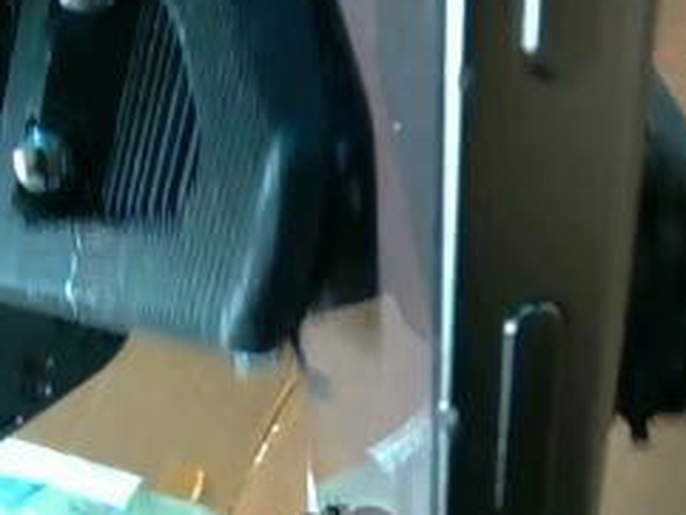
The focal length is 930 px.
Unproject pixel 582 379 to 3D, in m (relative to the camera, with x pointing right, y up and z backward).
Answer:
(0.013, -0.007, -0.051)

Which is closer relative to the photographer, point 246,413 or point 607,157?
point 607,157

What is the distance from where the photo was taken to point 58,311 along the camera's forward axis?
0.105 metres

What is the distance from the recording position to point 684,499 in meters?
0.435

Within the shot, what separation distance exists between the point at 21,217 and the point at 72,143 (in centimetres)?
1.2

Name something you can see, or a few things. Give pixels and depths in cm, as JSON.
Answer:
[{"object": "phone", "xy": [567, 160], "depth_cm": 4.7}]

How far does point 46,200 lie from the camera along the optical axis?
4.22 inches

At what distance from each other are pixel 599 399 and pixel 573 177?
1.3cm

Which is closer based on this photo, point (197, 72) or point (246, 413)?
point (197, 72)

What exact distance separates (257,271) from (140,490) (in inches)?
37.53

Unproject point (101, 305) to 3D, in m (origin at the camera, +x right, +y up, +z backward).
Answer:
(-0.024, -0.005, -0.095)

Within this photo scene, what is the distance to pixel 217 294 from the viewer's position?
0.242 ft

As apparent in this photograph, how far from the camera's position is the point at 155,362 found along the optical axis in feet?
3.040

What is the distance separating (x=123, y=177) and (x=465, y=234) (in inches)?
2.16

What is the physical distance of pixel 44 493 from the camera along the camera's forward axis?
3.113 ft

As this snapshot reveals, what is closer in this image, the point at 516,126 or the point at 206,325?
the point at 516,126

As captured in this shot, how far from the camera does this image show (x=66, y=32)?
0.103 metres

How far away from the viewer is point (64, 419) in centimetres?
92.4
